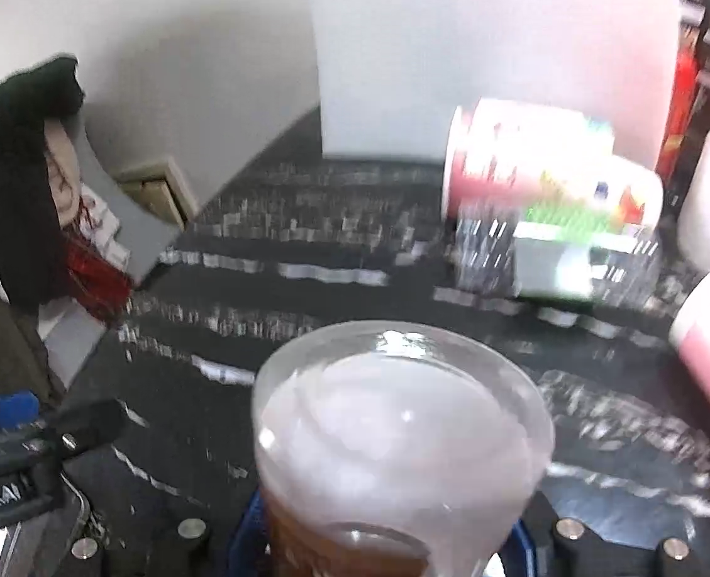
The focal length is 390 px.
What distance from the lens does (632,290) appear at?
195 millimetres

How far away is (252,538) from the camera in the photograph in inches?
3.01

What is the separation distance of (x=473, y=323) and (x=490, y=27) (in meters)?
0.261

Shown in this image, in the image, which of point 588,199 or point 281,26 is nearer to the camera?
point 588,199

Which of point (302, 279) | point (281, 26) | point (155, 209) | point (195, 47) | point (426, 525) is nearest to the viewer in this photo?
point (426, 525)

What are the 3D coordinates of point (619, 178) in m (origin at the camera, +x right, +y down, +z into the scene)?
(0.184, -0.087, 0.222)

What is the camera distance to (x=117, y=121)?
0.809 meters

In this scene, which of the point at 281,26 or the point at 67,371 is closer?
the point at 281,26

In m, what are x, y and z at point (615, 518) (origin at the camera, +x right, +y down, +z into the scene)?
(0.130, 0.109, 0.134)

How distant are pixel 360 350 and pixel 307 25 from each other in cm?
62.9

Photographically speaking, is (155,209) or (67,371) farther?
(155,209)

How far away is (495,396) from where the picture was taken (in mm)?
71

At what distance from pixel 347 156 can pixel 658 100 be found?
327 mm

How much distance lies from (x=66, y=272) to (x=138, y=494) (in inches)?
27.46

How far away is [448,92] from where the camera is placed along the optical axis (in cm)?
33.0

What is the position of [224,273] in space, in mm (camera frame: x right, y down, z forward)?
(-112, -15, 320)

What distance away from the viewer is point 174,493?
7.47 inches

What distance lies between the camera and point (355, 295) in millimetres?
270

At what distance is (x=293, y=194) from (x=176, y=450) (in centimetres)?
26.9

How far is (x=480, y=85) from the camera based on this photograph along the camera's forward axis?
31.2cm

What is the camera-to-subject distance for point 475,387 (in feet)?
0.236

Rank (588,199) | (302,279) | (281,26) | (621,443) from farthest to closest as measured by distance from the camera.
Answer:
1. (281,26)
2. (302,279)
3. (588,199)
4. (621,443)

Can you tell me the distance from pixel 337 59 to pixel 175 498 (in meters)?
0.410
